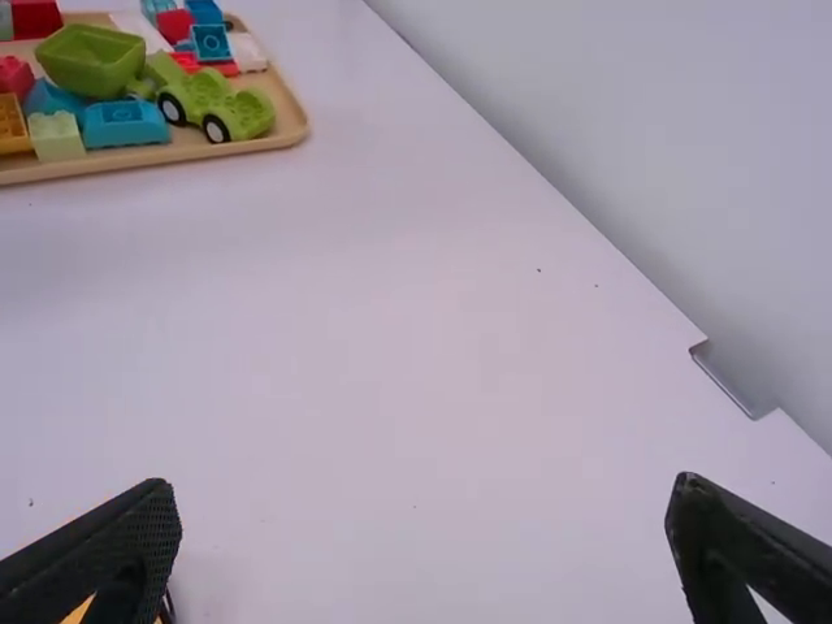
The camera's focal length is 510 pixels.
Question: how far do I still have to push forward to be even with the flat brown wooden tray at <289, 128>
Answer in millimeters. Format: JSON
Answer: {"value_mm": 429}

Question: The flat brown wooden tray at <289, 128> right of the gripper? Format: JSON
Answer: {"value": false}

